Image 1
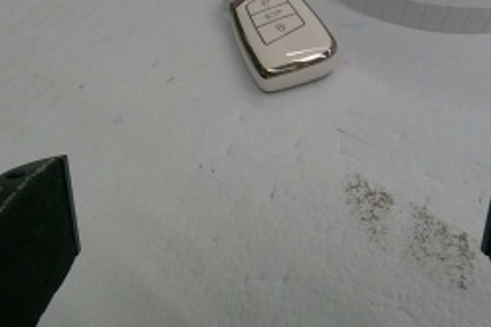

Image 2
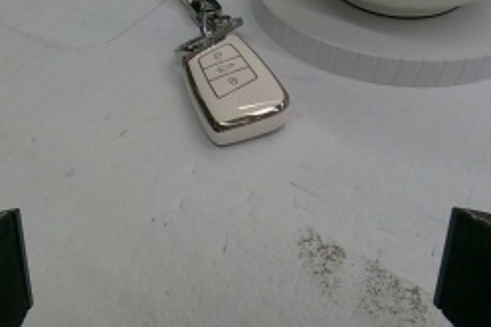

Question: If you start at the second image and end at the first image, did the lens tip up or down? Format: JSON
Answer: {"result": "down"}

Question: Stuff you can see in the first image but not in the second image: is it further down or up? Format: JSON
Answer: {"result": "down"}

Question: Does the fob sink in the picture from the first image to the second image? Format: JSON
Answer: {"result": "yes"}

